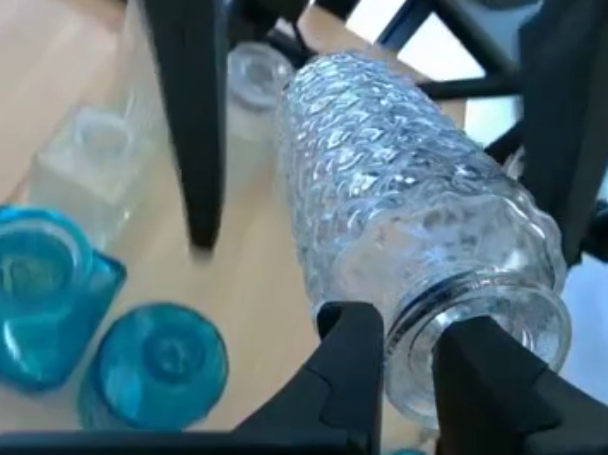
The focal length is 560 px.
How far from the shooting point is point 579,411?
60 millimetres

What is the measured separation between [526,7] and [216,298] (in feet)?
2.703

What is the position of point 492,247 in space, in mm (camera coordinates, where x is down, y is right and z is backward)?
(4, 35, -100)

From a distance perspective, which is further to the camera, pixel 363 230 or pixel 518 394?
pixel 363 230

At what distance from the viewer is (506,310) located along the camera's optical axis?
9.3 cm

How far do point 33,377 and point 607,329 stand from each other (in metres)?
2.218

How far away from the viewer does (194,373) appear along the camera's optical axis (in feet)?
0.852

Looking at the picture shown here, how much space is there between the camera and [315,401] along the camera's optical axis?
6.5cm

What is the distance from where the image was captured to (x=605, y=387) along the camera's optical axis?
187.8 cm

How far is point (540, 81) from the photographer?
13.6 cm

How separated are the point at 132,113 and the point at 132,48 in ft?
0.156

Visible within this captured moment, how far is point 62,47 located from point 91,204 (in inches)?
13.31

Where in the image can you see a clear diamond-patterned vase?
(415, 226)

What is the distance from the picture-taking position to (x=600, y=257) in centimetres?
82.9

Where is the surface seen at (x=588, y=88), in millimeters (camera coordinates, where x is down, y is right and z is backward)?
(-30, 62, -115)

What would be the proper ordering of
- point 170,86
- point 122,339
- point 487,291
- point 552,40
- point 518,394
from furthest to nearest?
point 122,339 → point 552,40 → point 170,86 → point 487,291 → point 518,394

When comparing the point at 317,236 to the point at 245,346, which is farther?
the point at 245,346

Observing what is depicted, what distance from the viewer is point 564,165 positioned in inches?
4.74
